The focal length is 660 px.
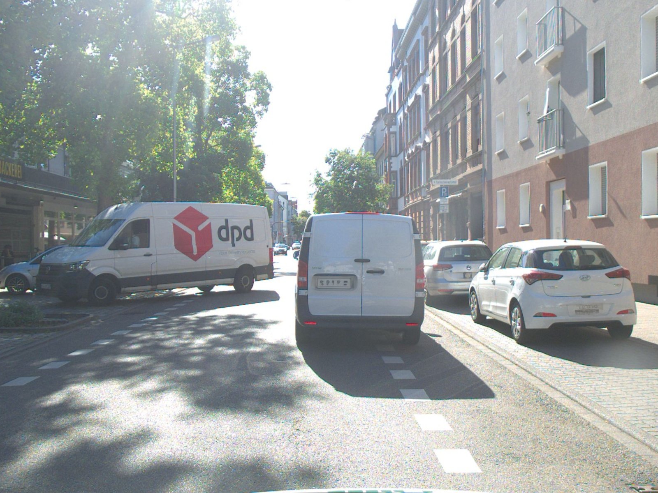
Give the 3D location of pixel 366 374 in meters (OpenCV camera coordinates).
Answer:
(0.43, 1.40, 7.63)

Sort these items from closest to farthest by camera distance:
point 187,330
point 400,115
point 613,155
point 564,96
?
1. point 187,330
2. point 613,155
3. point 564,96
4. point 400,115

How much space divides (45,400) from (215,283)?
12128mm

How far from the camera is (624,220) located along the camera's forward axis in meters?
15.5

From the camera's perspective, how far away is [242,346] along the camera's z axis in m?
9.69

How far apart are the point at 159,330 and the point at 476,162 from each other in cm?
2088

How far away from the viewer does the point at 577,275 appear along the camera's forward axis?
30.9ft

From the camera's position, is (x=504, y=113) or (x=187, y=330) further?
(x=504, y=113)

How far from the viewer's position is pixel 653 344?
938 centimetres

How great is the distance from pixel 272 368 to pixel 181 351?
6.66 feet

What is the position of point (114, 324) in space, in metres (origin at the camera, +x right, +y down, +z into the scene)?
(-4.25, 1.48, 13.26)

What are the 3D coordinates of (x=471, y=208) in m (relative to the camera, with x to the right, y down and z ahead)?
(6.68, -1.72, 30.90)

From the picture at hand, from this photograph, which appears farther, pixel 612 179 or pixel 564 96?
pixel 564 96

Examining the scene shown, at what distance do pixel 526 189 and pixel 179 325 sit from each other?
48.8 feet

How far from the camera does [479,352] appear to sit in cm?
935

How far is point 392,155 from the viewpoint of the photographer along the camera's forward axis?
59.1 metres

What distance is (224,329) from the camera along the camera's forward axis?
462 inches

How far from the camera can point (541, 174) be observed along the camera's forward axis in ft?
69.2

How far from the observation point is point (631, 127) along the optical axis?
15.1 m

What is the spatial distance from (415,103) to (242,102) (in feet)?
43.4

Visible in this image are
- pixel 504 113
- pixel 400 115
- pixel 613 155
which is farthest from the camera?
pixel 400 115

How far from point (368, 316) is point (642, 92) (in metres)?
9.38

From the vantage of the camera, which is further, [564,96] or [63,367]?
[564,96]
